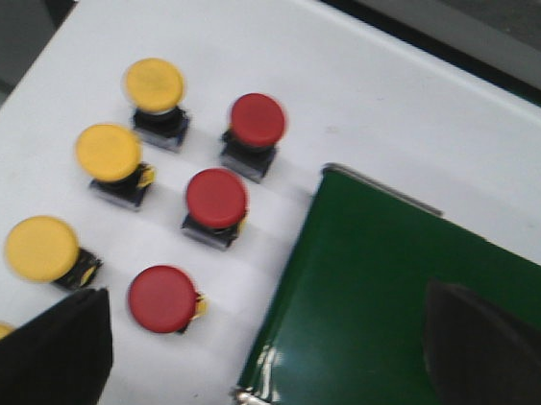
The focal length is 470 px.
If a laser dot intended for the red button seen at (162, 297) fell on the yellow button seen at (42, 249), would the dot be off to the left or right of where it should be?
A: left
B: right
A
If the aim is to nudge the yellow button seen at (42, 249) so it ends up further from the red button seen at (162, 297), should the gripper contact the yellow button seen at (42, 249) on its right or left side from the camera's perspective?
A: right
B: left
A
